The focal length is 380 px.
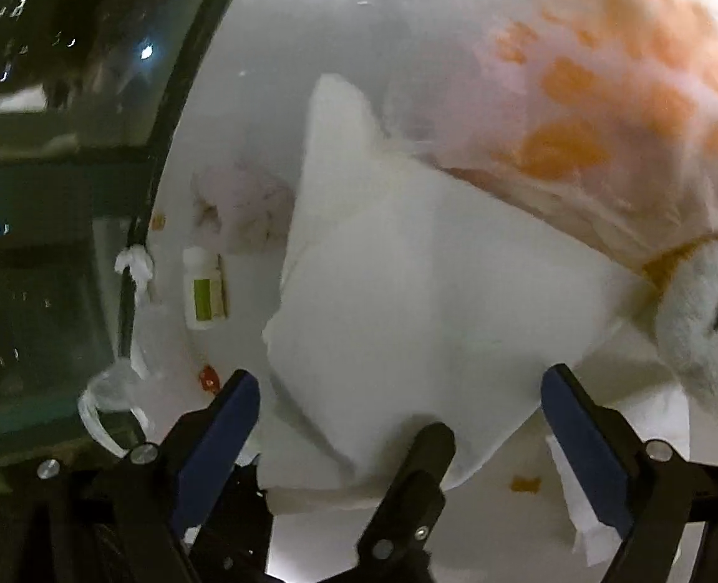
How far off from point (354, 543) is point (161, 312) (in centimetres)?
26.1

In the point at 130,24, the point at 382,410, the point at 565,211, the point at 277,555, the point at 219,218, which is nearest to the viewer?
the point at 565,211

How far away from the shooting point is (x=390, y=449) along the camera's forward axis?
0.465 ft

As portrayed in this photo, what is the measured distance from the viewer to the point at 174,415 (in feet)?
0.937

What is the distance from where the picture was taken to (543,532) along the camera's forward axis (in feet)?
0.479

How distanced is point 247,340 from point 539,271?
0.220 m

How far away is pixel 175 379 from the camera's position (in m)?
0.303

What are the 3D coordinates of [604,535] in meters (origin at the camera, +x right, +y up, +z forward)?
(0.105, -0.112, 0.118)

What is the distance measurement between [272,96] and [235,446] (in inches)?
8.37

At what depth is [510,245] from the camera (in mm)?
130

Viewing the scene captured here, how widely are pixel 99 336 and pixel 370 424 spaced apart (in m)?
0.572

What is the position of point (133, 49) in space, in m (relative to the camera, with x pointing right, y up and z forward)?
(-0.213, 0.213, 0.250)

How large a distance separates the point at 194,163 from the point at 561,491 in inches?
13.96

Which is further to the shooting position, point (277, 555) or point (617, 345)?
point (277, 555)

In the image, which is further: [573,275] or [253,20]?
[253,20]

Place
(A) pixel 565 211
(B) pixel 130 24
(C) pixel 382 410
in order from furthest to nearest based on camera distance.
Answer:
(B) pixel 130 24 → (C) pixel 382 410 → (A) pixel 565 211

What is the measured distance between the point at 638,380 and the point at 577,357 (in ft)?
0.092

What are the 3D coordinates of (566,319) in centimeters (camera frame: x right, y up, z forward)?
(7.4, -1.1, 12.2)

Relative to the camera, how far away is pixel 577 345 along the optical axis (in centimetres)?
12.2

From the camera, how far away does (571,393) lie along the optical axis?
0.091m

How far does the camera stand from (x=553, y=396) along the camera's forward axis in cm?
10.3

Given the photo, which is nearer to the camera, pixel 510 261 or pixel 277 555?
pixel 510 261

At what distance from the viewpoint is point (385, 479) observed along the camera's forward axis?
0.139 meters
